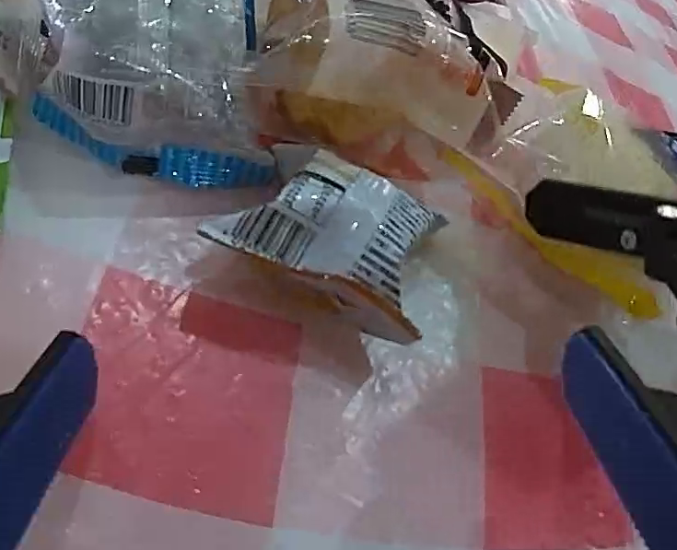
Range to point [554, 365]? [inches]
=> 6.9 in
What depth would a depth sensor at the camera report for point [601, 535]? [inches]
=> 5.7 in
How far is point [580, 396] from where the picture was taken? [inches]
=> 4.3 in
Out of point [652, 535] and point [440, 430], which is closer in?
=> Point [652, 535]
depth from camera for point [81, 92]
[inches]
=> 5.3 in
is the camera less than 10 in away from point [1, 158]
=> Yep
